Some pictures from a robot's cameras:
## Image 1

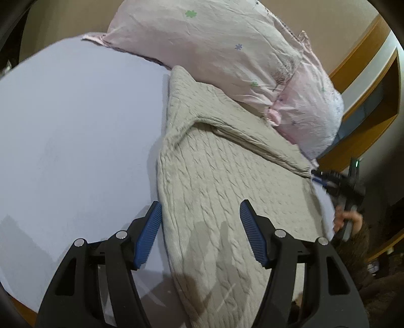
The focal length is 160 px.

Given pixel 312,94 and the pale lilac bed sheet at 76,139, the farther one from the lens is pixel 312,94.
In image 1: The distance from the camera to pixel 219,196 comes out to 0.16 m.
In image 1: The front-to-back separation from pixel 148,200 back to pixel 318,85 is 0.28 m.
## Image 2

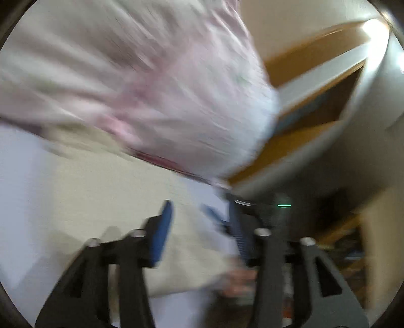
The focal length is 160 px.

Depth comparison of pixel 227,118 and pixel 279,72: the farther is pixel 279,72.
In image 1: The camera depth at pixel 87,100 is 0.13 m.
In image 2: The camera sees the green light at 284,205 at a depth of 0.30 m.
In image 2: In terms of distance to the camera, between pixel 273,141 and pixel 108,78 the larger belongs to pixel 273,141.
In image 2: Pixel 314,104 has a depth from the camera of 1.45 m.
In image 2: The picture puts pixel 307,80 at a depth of 0.55 m.
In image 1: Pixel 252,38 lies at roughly 0.27 m from the camera.
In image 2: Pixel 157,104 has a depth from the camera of 0.25 m.
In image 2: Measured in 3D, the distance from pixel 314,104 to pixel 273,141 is 0.74 m.
